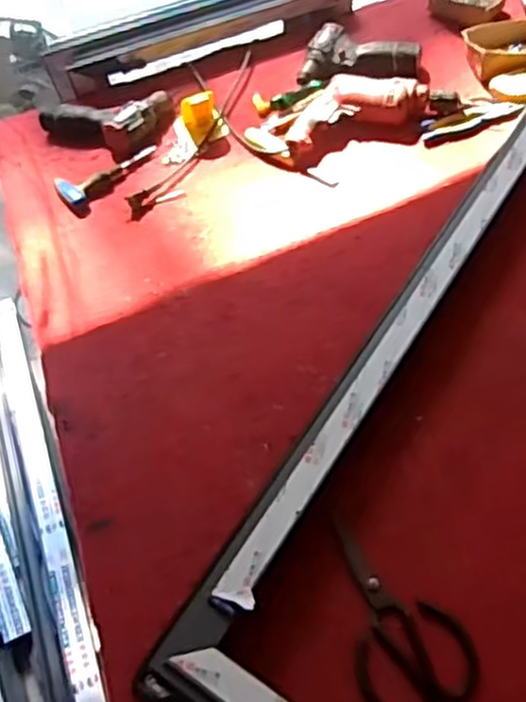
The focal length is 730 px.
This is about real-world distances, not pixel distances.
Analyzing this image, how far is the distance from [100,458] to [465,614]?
46.3cm

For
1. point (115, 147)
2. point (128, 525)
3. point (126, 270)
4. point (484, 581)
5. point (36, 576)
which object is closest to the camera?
point (484, 581)

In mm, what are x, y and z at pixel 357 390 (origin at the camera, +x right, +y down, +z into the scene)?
(112, 45, 869)

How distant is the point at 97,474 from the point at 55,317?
27.5 cm

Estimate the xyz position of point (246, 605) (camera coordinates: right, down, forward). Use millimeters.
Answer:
(-16, 250, 751)

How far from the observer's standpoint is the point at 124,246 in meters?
1.147

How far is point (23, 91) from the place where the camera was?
7.710 feet

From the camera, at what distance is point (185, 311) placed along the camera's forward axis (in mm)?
1043

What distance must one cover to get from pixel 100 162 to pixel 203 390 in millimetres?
538

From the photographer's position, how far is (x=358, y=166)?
1.186 metres

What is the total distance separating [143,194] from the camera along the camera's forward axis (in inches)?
46.84

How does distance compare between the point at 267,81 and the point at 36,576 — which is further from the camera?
the point at 36,576

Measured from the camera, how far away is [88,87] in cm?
139.2

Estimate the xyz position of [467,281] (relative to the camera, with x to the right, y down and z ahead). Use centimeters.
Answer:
(27.9, -9.6, 97.7)

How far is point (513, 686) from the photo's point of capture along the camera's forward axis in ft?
2.443

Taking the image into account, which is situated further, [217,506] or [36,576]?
[36,576]

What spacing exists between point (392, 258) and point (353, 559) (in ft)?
1.458

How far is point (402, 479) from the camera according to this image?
853 mm

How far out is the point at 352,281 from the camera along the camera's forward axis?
1043 mm

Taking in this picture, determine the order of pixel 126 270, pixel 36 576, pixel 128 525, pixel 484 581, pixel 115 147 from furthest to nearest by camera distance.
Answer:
pixel 36 576 > pixel 115 147 > pixel 126 270 > pixel 128 525 > pixel 484 581

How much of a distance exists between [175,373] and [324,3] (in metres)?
0.897

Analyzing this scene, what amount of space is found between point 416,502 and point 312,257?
406 mm

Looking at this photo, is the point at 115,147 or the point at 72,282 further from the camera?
the point at 115,147
